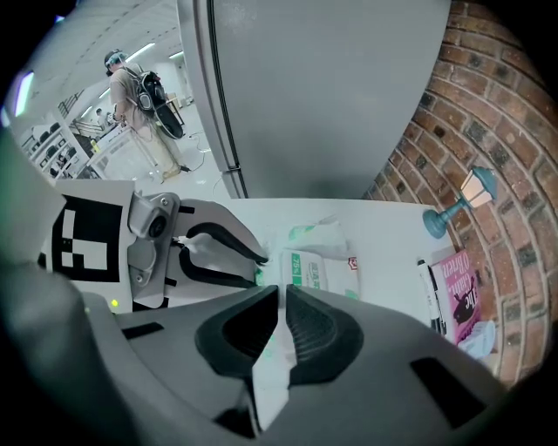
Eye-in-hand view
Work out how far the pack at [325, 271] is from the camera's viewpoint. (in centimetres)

14.1 cm.

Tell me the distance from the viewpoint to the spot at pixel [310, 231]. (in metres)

0.159 m.

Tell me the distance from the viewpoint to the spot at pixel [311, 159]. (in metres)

0.363 m.

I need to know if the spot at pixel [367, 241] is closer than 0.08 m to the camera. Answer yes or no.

No.

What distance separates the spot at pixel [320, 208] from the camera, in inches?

9.0 in.

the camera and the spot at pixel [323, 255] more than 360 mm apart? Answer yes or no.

No.

